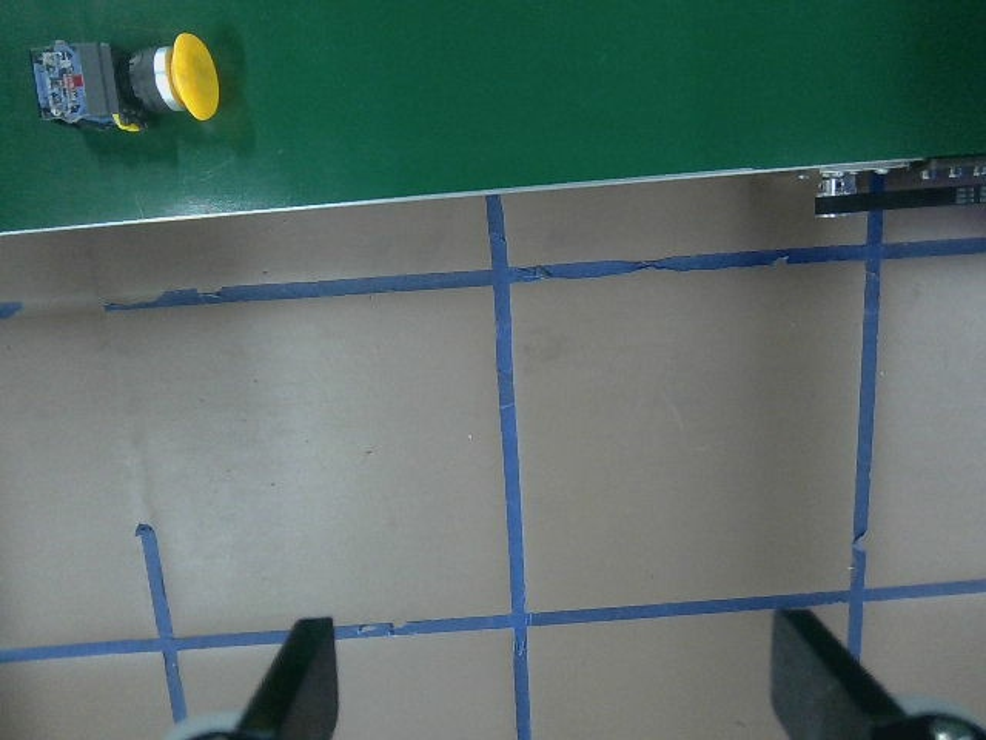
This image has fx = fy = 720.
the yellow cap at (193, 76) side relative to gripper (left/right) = left
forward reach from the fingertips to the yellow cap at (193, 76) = 20.4 cm
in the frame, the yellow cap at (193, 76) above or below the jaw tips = above
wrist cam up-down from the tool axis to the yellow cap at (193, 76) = 17.7 cm up
